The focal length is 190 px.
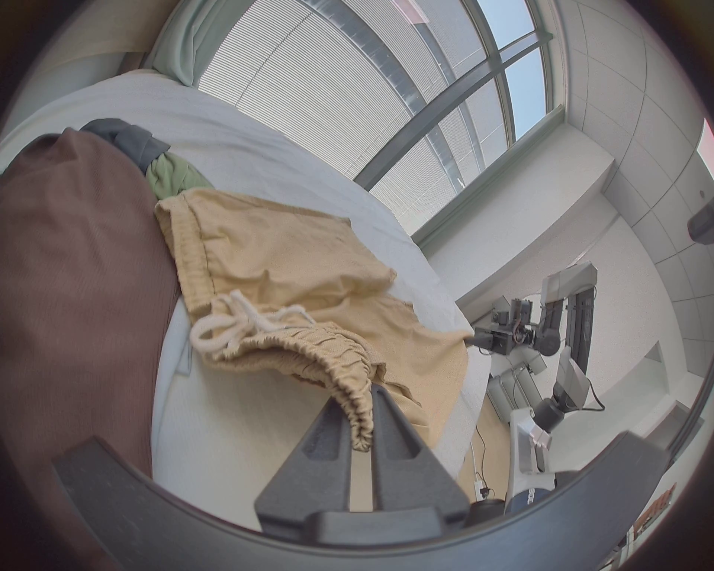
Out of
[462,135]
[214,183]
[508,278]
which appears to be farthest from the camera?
[508,278]

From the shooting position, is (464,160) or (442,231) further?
(442,231)

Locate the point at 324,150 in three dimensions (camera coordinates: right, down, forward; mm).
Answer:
(-228, -939, 1146)

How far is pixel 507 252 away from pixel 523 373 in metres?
1.397

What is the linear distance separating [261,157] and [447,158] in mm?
1691

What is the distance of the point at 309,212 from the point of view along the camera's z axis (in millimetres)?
415

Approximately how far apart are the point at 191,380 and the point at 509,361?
120.06 inches

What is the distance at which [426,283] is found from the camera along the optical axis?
32.94 inches

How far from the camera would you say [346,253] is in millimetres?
400

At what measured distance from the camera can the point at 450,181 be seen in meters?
1.701

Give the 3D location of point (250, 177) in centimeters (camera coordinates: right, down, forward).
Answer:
(-22.1, -22.5, 33.4)

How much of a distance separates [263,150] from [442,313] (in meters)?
0.852

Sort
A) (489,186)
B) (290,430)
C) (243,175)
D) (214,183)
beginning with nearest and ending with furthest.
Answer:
(290,430), (214,183), (243,175), (489,186)

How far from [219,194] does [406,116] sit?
5.147ft

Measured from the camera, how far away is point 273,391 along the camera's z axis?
15.6 cm

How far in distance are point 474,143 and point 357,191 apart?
1.372 m

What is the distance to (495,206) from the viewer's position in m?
1.702

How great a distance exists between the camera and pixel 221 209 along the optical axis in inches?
7.72

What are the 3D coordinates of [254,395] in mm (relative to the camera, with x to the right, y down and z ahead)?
(-90, 95, 142)

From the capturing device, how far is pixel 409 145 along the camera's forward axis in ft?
3.969

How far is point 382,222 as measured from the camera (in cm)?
99.3

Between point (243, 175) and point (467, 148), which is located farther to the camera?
point (467, 148)

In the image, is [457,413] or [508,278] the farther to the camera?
[508,278]
